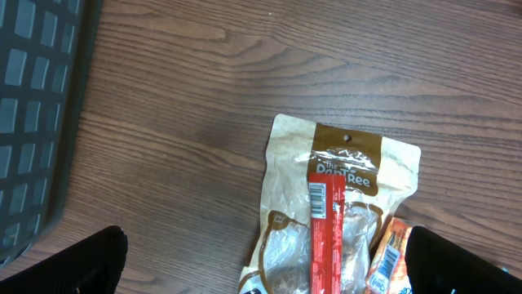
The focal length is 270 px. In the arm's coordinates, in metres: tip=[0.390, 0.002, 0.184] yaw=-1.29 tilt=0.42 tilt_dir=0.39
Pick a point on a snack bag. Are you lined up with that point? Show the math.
Snack bag: pixel (311, 148)
Where the gripper would land: (268, 173)
Error right in the image: about 0.042 m
Error up in the image: about 0.026 m
Image right, in the arm's axes = (cos(yaw), sin(yaw)) = (cos(-1.29), sin(-1.29)) = (0.277, -0.961)
Image up, in the arm's axes = (-sin(yaw), cos(yaw)) = (0.961, 0.277)
Move = error right * image right + error up * image up = 0.042 * (0.277, -0.961) + 0.026 * (0.961, 0.277) = (0.037, -0.033) m
New position = tip + move = (0.390, 0.002) + (0.037, -0.033) = (0.427, -0.031) m
Length of the move = sqrt(0.037^2 + (-0.033)^2) = 0.050 m
Lined up (within 0.02 m)? 0.050 >= 0.02, so no
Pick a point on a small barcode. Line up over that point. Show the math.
Small barcode: pixel (318, 187)
Where the gripper would land: (268, 173)
Error right in the image: about 0.047 m
Error up in the image: about -0.009 m
Image right, in the arm's axes = (cos(yaw), sin(yaw)) = (cos(-1.29), sin(-1.29)) = (0.277, -0.961)
Image up, in the arm's axes = (-sin(yaw), cos(yaw)) = (0.961, 0.277)
Move = error right * image right + error up * image up = 0.047 * (0.277, -0.961) + (-0.009) * (0.961, 0.277) = (0.004, -0.048) m
New position = tip + move = (0.390, 0.002) + (0.004, -0.048) = (0.394, -0.046) m
Length of the move = sqrt(0.004^2 + (-0.048)^2) = 0.048 m
Already lined up (within 0.02 m)? 0.048 >= 0.02, so no
